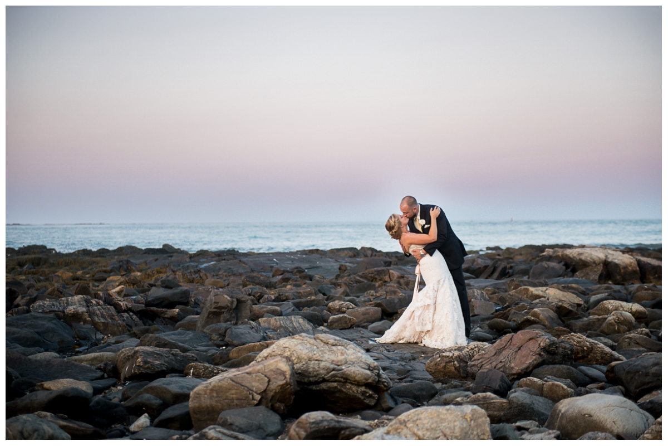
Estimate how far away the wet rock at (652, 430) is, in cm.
331.2
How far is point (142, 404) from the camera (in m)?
4.16
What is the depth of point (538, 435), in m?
3.53
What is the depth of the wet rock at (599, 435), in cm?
334.0
